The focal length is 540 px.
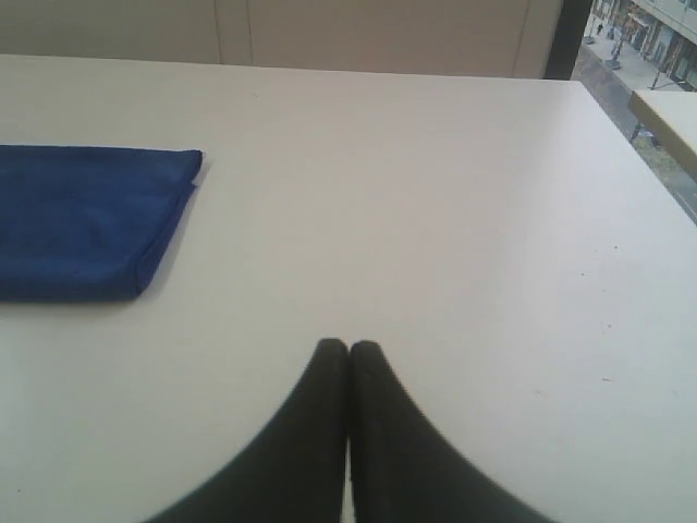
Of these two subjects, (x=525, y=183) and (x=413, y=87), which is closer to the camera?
(x=525, y=183)

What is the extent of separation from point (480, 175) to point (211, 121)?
28.8cm

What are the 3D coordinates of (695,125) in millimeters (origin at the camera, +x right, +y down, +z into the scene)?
(411, -133, 640)

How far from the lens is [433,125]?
1.909 ft

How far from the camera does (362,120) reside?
590 millimetres

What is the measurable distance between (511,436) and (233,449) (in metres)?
0.143

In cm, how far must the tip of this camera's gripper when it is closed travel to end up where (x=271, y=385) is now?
19.5

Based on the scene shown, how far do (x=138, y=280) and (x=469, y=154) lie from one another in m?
0.332

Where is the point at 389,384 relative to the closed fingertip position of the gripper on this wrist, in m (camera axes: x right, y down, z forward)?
(0.008, -0.006, -0.024)

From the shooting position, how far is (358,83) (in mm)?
677

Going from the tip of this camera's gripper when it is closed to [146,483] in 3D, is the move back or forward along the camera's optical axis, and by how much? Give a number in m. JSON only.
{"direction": "forward", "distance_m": 0.137}

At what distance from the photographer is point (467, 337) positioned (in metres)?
0.336

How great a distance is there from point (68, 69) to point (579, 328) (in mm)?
663

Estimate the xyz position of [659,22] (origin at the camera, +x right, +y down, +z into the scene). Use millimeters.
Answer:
(1437, -993, 2491)

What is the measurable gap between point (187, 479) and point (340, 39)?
0.805 m

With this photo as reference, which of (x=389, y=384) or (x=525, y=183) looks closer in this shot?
(x=389, y=384)

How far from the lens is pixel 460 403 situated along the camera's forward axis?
297mm

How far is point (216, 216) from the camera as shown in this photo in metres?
0.435

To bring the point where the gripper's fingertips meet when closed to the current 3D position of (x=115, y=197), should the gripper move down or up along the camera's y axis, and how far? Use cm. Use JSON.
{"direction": "up", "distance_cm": 6.4}

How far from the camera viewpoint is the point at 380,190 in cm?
47.4

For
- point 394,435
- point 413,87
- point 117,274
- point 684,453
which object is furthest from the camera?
point 413,87

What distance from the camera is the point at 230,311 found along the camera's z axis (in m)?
0.350

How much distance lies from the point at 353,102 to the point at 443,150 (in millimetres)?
145

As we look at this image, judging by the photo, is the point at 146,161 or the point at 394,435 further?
the point at 146,161

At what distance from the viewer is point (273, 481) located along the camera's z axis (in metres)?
0.066

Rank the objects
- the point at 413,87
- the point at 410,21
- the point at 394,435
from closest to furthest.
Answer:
the point at 394,435 < the point at 413,87 < the point at 410,21

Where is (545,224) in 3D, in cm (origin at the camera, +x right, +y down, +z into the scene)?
(16.1, -1.1, 43.8)
